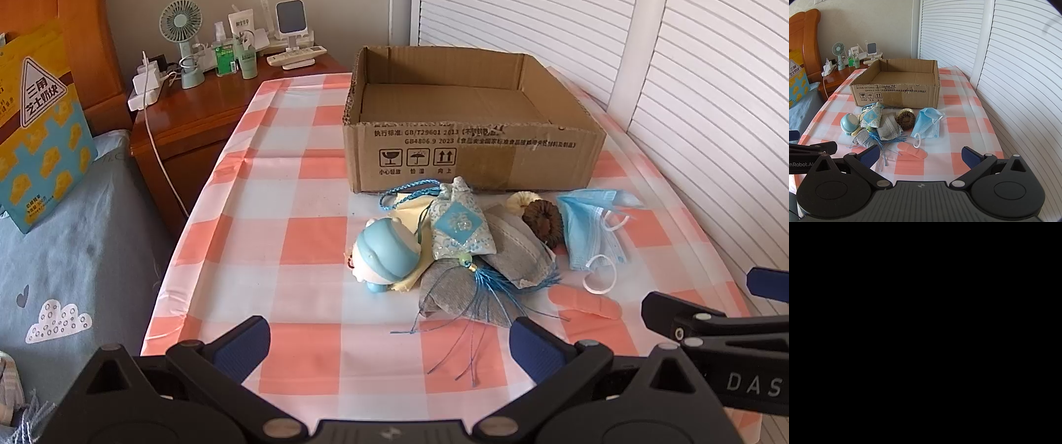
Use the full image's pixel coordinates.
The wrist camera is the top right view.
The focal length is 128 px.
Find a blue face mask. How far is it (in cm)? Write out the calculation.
Position in the image: (927, 125)
Opposite edges: (915, 120), (939, 128)
Size in the image = √((939 - 915)² + (128 - 120)²) = 25 px
True size ≈ 6.0 cm
Distance from the camera = focal length · true size / size in the image = 128 · 6.0 / 25 = 30.7 cm
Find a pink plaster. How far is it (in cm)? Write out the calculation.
Position in the image: (912, 150)
Opposite edges: (897, 144), (927, 156)
Size in the image = √((927 - 897)² + (156 - 144)²) = 32 px
True size ≈ 6.8 cm
Distance from the camera = focal length · true size / size in the image = 128 · 6.8 / 32 = 27.2 cm
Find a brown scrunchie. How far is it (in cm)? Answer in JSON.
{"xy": [906, 119], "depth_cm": 30.8}
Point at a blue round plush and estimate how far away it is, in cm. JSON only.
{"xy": [850, 123], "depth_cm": 25.6}
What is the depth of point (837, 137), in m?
0.271
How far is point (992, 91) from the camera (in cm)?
42.1
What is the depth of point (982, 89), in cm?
47.1
